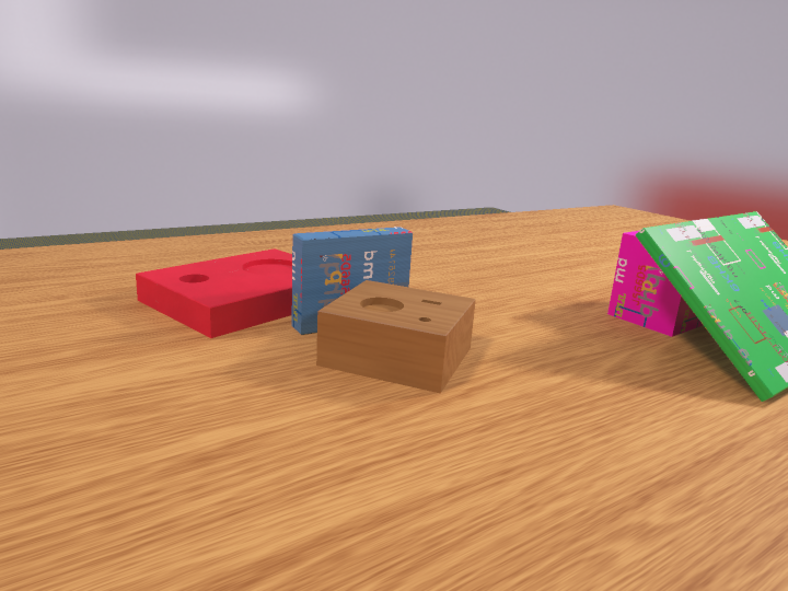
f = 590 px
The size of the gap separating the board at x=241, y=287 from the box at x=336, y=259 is 1.5 centimeters.
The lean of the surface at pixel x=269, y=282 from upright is 90 degrees.
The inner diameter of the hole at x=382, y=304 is 2.2 centimeters.
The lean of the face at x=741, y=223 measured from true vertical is 51 degrees.
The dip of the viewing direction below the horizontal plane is 18 degrees.
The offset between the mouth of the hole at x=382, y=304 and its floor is 0.4 centimeters.
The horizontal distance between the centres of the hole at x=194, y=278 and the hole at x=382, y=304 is 12.8 centimeters.
